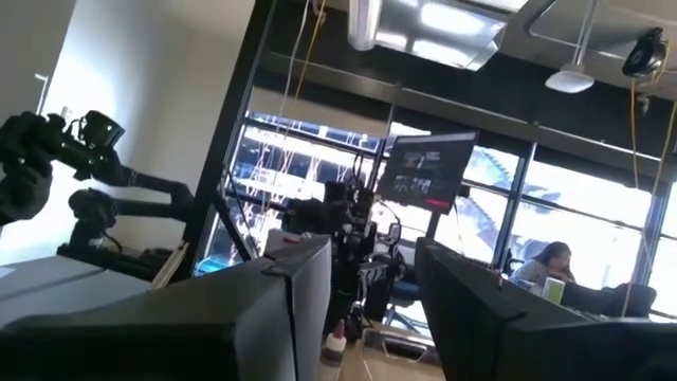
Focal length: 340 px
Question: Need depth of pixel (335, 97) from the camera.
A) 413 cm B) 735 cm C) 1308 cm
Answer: A

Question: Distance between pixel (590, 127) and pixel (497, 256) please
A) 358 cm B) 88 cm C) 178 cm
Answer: C

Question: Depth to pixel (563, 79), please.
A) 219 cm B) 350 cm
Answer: B

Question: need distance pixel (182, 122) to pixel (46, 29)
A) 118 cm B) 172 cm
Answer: A

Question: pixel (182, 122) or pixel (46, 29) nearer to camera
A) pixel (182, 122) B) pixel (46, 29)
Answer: B

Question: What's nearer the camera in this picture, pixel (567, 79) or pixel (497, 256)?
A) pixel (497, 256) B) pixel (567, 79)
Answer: B

